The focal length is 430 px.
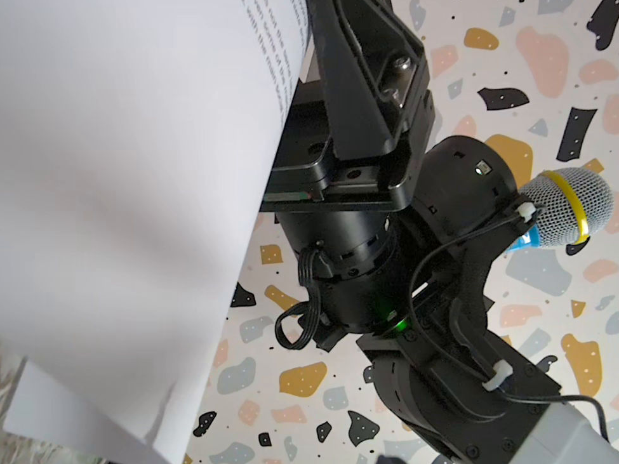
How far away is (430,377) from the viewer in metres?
0.242

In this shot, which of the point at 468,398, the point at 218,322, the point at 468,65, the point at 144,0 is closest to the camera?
the point at 144,0

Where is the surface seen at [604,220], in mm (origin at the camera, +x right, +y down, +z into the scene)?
(185, -6, 349)

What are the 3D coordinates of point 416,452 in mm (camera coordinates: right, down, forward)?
(125, 258, 581)

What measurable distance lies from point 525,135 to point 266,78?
1.582 ft

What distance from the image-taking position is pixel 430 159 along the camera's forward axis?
0.286 m

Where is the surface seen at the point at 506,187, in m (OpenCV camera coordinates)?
(0.105, -0.023, 0.284)

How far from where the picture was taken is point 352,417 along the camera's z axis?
567 millimetres

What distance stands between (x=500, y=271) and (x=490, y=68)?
21.1cm

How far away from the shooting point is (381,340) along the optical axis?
0.267 metres

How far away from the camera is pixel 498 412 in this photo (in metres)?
0.243

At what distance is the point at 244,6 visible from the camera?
115mm

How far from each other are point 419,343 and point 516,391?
4.8 centimetres

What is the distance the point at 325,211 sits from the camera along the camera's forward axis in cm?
21.4

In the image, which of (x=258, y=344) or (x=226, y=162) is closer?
(x=226, y=162)

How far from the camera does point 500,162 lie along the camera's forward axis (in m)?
0.285

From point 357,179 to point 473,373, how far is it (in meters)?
0.119

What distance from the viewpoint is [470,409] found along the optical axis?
23.9 cm

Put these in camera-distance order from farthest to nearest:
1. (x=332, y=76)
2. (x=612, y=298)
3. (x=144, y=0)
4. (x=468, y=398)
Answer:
1. (x=612, y=298)
2. (x=468, y=398)
3. (x=332, y=76)
4. (x=144, y=0)

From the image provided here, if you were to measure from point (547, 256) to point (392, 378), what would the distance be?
378mm

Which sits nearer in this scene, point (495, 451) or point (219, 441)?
point (495, 451)

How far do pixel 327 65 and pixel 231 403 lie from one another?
0.477 meters
